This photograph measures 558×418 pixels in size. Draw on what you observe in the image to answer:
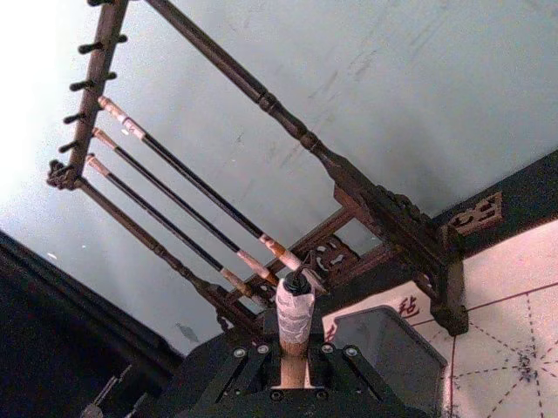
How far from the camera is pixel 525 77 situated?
10.55 inches

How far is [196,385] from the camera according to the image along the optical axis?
2.188 ft

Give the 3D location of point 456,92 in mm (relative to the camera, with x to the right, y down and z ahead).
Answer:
(155, -101, 294)

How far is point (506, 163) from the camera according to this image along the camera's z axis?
0.312 metres

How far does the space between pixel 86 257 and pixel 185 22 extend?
0.764m

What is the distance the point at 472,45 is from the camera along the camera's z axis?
0.886 ft

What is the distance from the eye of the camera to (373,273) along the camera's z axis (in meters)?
0.387

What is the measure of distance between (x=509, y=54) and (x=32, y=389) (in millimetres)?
1085

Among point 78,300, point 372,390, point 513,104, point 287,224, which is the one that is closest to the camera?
point 372,390

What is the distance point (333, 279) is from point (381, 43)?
0.214 m

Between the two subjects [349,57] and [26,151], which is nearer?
[349,57]

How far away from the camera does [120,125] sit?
1.592 feet

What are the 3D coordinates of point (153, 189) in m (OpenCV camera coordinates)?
(-0.197, -0.032, 0.549)

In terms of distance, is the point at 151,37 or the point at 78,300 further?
the point at 78,300

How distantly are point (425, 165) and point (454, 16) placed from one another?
135 millimetres

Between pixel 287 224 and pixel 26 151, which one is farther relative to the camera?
pixel 26 151

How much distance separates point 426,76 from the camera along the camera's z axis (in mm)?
296

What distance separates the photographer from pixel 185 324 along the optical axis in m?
0.850

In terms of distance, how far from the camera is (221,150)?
443 millimetres

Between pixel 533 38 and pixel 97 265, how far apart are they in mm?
900

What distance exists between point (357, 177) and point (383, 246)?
0.216 feet

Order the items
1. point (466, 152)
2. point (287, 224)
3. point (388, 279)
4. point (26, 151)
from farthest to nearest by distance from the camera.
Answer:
point (26, 151) > point (287, 224) > point (388, 279) > point (466, 152)

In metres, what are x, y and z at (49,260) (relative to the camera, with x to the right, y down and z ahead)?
(-0.633, 0.144, 0.946)
